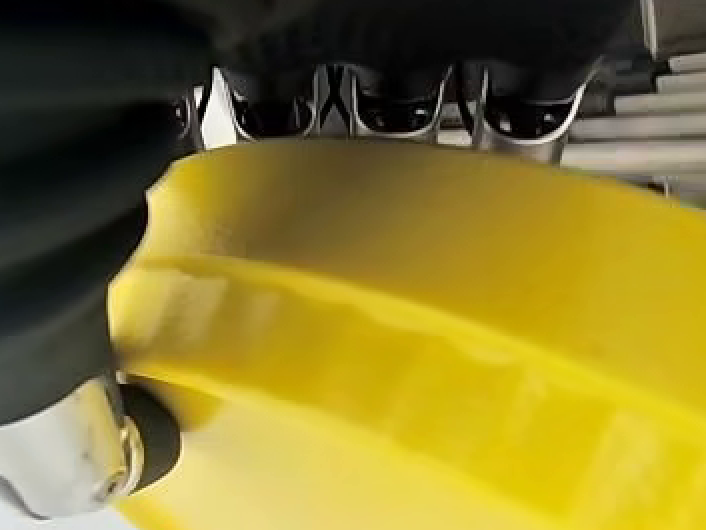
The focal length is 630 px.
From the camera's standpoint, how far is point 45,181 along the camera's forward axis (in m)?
0.047

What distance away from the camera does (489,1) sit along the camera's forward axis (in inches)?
2.88

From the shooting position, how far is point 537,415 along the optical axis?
6.2cm

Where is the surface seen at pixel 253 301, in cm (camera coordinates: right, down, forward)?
(-1.2, 0.4, 7.6)

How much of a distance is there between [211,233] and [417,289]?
0.110 feet

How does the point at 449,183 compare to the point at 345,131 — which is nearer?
the point at 449,183

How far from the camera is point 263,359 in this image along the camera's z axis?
0.072 metres

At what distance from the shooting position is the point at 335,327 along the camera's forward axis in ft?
0.231

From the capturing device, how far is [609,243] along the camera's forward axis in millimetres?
66

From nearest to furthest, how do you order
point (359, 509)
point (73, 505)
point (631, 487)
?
point (631, 487)
point (73, 505)
point (359, 509)

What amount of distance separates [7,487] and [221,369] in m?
0.031

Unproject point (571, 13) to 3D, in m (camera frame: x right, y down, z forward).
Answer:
(0.024, -0.027, 0.075)

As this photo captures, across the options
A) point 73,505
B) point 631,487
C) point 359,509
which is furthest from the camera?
point 359,509

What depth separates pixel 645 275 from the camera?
64mm

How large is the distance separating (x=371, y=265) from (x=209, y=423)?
52mm

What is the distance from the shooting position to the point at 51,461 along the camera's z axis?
0.072 meters

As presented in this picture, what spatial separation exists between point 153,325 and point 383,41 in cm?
4.6

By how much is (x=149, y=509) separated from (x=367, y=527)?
0.075 metres

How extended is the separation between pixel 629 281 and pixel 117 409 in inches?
2.49

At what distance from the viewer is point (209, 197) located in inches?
3.67

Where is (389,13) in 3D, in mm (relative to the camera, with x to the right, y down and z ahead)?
(4, -28, 74)

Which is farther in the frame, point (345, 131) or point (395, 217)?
point (345, 131)

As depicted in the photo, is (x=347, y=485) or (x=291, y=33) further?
(x=347, y=485)
